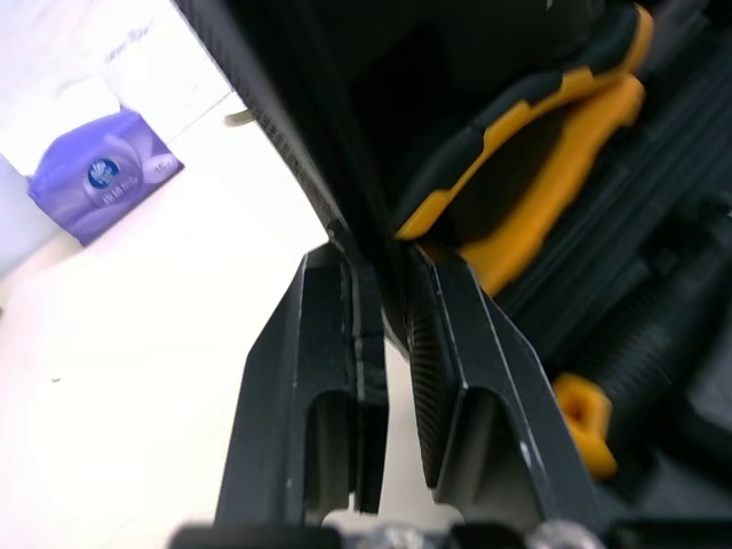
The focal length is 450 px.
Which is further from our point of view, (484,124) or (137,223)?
(137,223)

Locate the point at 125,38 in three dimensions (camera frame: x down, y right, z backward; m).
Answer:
(-0.239, -0.246, -0.453)

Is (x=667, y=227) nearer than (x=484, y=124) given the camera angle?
No

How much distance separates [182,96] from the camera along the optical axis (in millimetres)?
498

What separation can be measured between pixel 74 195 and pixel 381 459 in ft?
1.401

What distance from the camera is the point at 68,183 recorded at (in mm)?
384

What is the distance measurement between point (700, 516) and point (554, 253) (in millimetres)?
58

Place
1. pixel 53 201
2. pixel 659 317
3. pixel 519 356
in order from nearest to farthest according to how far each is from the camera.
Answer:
pixel 519 356, pixel 659 317, pixel 53 201

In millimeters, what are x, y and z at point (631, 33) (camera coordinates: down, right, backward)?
(-51, 56, -94)

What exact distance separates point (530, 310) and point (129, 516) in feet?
0.514

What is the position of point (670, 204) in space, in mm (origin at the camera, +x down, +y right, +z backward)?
(-18, 77, -113)

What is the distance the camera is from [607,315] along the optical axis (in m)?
0.105

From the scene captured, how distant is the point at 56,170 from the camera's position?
379mm

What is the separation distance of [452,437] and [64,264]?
17.23 inches

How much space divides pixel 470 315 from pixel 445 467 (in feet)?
0.075

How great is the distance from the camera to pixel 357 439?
6.1 centimetres

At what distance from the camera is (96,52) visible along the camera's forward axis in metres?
0.443

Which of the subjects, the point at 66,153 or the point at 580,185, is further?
the point at 66,153

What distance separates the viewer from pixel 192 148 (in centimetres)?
48.1

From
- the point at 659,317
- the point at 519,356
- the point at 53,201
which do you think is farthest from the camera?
the point at 53,201

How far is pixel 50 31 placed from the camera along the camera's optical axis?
419 mm

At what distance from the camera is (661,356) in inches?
3.60
